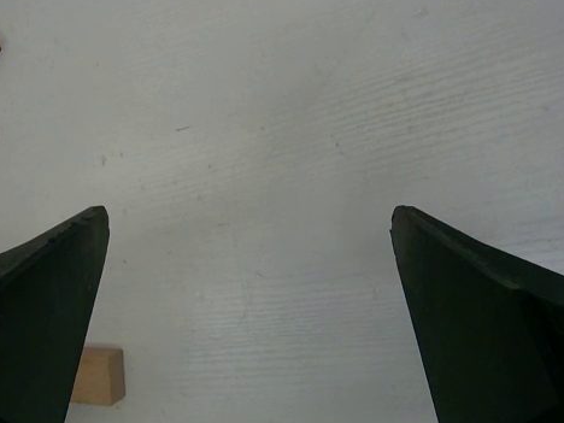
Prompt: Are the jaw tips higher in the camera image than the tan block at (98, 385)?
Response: Yes

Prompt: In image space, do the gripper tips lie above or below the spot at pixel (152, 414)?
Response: Above

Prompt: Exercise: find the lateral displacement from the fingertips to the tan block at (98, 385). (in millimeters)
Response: Left: 94 millimeters

